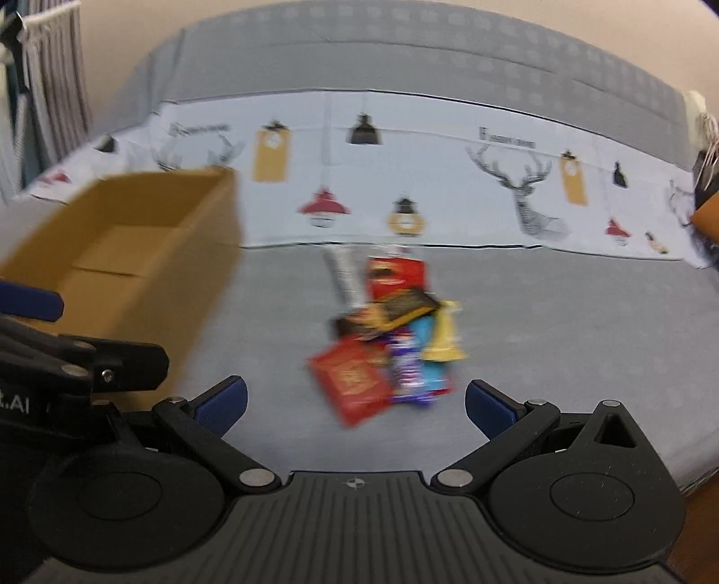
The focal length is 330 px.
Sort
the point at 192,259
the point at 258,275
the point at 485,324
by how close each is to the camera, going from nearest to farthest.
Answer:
the point at 192,259, the point at 485,324, the point at 258,275

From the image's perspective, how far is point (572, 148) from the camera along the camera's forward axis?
1.859 ft

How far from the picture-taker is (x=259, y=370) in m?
0.333

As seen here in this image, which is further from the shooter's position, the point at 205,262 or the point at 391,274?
the point at 391,274

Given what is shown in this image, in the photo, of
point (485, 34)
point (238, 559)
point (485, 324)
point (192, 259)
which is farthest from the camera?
point (485, 34)

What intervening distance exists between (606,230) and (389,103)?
507 mm

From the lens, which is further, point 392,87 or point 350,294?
point 392,87

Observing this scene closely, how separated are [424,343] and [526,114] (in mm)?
568

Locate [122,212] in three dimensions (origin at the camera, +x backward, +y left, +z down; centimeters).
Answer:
(-47.0, 42.1, -16.4)

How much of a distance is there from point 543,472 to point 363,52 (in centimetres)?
72.1

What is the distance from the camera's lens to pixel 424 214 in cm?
53.5

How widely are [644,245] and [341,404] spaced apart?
72.0 cm

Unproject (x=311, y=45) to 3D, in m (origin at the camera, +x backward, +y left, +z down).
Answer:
(-0.526, 0.097, -0.526)

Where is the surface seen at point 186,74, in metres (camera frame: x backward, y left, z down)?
(-0.520, 0.370, -0.492)

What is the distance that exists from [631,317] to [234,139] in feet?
2.434

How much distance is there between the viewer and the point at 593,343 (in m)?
0.359

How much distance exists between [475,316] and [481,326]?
17 millimetres

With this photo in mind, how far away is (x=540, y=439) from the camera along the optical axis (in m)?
0.072

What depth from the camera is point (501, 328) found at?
383 mm

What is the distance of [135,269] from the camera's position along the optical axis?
0.404 metres

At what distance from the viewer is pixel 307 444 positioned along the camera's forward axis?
27.5 centimetres

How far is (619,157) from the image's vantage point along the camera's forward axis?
56.4 centimetres
